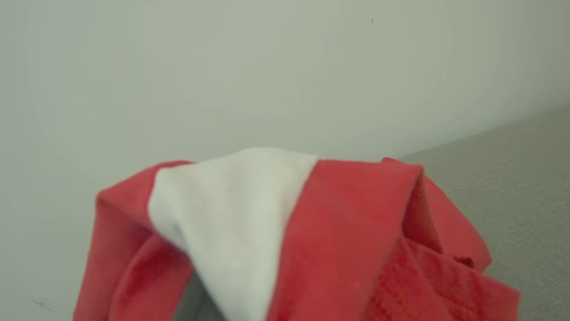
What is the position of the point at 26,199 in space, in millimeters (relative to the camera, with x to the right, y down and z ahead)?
(-499, 77, 559)

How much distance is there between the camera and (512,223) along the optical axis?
0.393 metres

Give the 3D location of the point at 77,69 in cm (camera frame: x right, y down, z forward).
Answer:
(-34.9, -15.4, 49.3)

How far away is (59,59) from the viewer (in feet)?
1.575

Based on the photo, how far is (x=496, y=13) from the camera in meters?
0.626

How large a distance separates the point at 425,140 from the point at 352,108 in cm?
18.2

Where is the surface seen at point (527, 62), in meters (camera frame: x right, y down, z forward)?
(0.490, -0.198, 0.686)

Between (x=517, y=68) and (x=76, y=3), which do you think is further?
(x=517, y=68)

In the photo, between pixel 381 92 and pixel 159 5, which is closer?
pixel 159 5

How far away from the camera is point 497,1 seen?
616 mm

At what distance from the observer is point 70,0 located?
448 millimetres

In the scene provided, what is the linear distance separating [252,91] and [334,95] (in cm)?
15.8

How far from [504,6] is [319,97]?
1.256 feet

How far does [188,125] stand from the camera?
1.900 ft

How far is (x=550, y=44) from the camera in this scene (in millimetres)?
680

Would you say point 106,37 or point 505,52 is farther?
point 505,52

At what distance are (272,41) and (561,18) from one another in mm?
582

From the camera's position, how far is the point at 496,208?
1.373 ft

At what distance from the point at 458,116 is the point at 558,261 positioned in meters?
0.422

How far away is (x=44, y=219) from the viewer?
58.4 centimetres

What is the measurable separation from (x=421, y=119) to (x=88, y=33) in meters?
0.642
